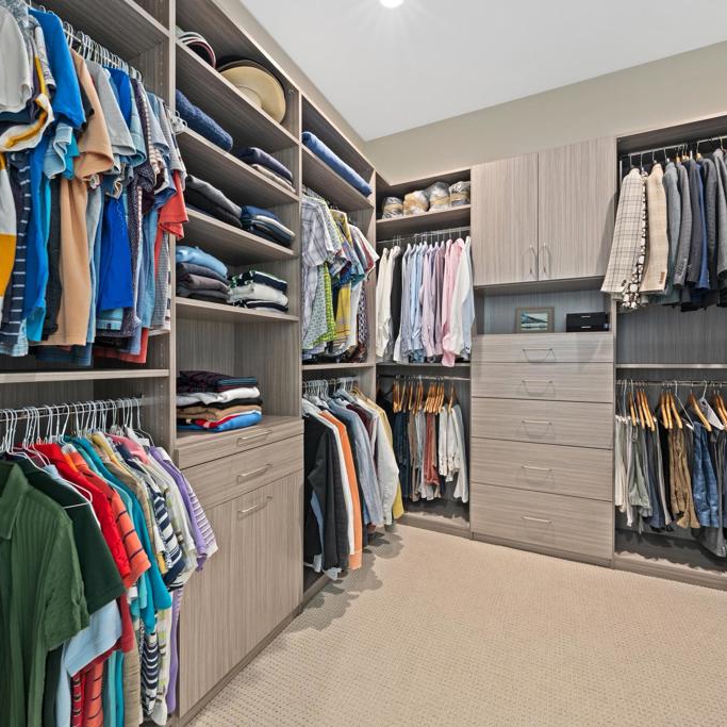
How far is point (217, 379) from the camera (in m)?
1.440
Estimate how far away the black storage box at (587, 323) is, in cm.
223.8
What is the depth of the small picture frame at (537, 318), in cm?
233.7
